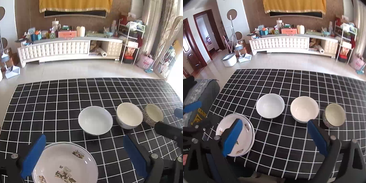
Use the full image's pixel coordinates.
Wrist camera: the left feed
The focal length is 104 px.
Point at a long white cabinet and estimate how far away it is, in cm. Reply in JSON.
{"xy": [68, 49], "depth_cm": 144.3}
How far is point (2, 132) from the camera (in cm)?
32.7
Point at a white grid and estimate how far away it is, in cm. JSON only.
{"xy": [65, 100], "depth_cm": 46.8}
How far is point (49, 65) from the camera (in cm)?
150.7
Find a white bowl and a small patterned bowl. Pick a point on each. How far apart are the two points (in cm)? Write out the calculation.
White bowl: pixel (95, 120), depth ~ 38.4 cm
Small patterned bowl: pixel (153, 114), depth ~ 39.9 cm
Difference across the image ~ 27.4 cm
Depth difference = 39.9 - 38.4 = 1.5 cm
Distance = sqrt(difference across the image**2 + depth difference**2) = sqrt(27.4**2 + 1.5**2) = 27.4 cm
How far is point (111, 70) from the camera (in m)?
1.51
